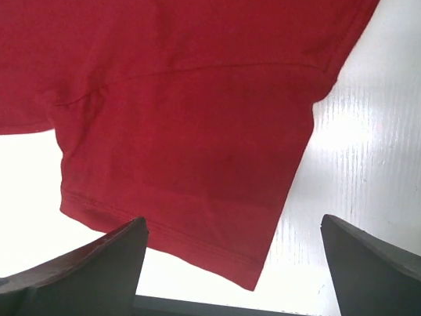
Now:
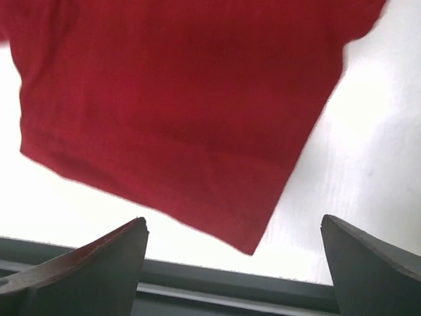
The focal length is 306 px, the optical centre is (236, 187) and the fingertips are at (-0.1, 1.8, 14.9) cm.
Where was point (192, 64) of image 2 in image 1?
[191, 130]
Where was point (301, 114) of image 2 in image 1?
[284, 163]
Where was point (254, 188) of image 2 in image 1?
[250, 229]
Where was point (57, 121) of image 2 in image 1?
[88, 184]
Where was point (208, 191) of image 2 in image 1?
[210, 233]
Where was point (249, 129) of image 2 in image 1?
[241, 179]
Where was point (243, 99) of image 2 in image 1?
[234, 155]
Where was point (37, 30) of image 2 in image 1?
[74, 118]
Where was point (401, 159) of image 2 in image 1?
[378, 196]
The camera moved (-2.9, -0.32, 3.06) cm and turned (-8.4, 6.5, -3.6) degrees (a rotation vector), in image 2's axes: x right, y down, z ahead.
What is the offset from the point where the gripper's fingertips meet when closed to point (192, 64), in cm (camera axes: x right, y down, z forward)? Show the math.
Same point in image 1: (191, 130)
Lens distortion: small
Without the rotation = (191, 130) rotated by (8.4, -6.5, 3.6) degrees = (158, 76)
Disparity in x = 158 − 192 = -34 px
Pixels from centre = 158 − 236 = -78 px
Depth = (focal length × move right − pixels from centre × move ahead) / disparity = (306 × (-2.9) − (-78) × 3.06) / (-34) = (-887.4 − (-238.68)) / (-34) = -648.72 / (-34) = 19.1 cm
Right of the camera = (x − centre x) × depth / focal length = (192 − 236) × 19.1 / 306 = -2.7 cm
Down from the camera = (y − centre y) × depth / focal length = (64 − 187) × 19.1 / 306 = -7.7 cm
From the fingertips = (right, down, depth) − fingertips = (-2.7, -7.7, 19.1) − (-0.1, 1.8, 14.9) = (-2.6, -9.5, 4.2) cm
Between the fingers? no
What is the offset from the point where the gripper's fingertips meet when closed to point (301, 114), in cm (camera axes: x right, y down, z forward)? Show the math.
Same point in image 1: (284, 163)
Lens distortion: small
Without the rotation = (284, 163) rotated by (8.4, -6.5, 3.6) degrees = (252, 120)
Disparity in x = 252 − 301 = -49 px
Pixels from centre = 252 − 236 = 16 px
Depth = (focal length × move right − pixels from centre × move ahead) / disparity = (306 × (-2.9) − 16 × 3.06) / (-49) = (-887.4 − 48.96) / (-49) = -936.36 / (-49) = 19.1 cm
Right of the camera = (x − centre x) × depth / focal length = (301 − 236) × 19.1 / 306 = 4.1 cm
Down from the camera = (y − centre y) × depth / focal length = (114 − 187) × 19.1 / 306 = -4.6 cm
From the fingertips = (right, down, depth) − fingertips = (4.1, -4.6, 19.1) − (-0.1, 1.8, 14.9) = (4.2, -6.4, 4.2) cm
Between the fingers? no
